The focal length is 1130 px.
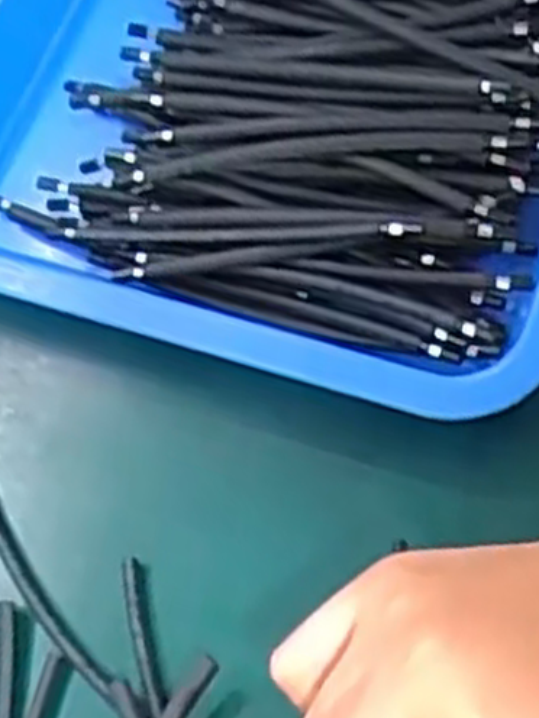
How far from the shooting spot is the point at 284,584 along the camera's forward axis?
37.9 cm

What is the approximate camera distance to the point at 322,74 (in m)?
0.401

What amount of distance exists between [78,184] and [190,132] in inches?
1.90

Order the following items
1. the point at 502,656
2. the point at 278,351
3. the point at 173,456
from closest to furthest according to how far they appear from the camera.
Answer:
the point at 502,656 < the point at 278,351 < the point at 173,456

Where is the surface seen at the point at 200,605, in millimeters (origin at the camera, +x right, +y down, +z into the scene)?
(-22, 82, 382)

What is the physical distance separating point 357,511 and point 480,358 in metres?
0.066

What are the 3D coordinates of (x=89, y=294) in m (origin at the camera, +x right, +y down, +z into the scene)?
(-0.061, -0.022, 0.399)

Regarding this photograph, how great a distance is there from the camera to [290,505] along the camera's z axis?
0.384 metres

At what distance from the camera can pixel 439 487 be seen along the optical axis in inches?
14.54

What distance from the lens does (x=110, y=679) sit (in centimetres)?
36.8

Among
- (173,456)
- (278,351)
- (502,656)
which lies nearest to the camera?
(502,656)

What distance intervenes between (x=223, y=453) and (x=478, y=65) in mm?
160

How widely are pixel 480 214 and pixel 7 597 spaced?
0.204 metres

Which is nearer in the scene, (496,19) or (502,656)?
(502,656)

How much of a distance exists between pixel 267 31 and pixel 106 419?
0.500ft

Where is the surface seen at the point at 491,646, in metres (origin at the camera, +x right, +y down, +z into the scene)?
(0.054, 0.069, 0.268)

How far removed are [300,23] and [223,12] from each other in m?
0.030

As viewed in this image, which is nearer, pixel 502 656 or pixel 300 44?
pixel 502 656

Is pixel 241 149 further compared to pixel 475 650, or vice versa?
pixel 241 149

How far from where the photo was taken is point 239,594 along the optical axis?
381 mm

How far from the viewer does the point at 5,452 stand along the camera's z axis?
0.418m

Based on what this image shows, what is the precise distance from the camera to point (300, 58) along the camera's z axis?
406mm

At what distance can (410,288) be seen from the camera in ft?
1.238
